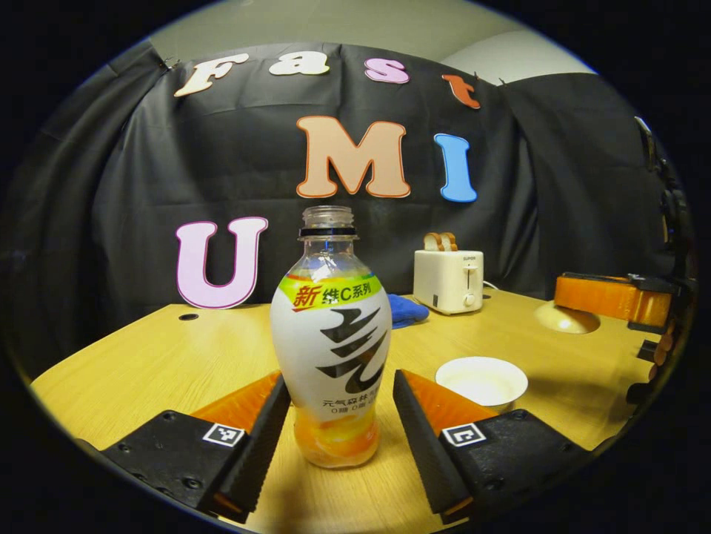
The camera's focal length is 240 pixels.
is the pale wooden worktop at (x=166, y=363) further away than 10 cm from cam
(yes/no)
Yes.

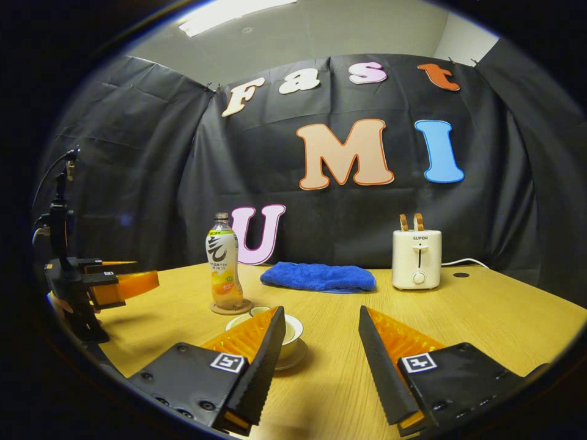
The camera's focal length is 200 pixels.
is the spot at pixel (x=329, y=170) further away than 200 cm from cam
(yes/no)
No.

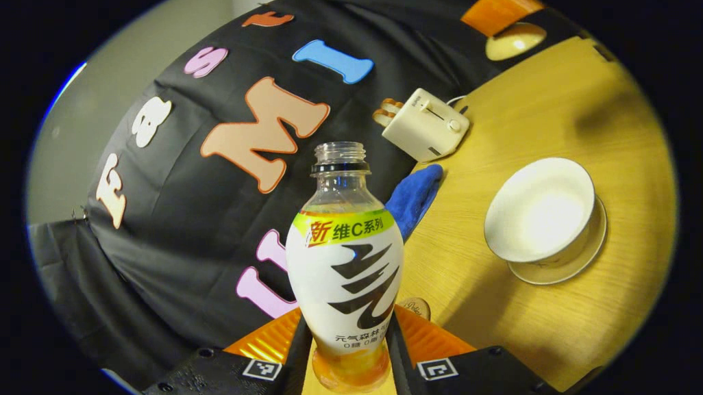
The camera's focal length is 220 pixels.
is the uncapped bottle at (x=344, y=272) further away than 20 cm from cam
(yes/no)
No.

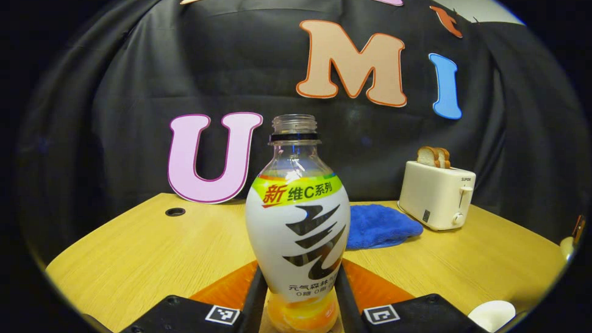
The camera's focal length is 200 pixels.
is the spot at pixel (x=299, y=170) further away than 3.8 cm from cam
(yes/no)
Yes.

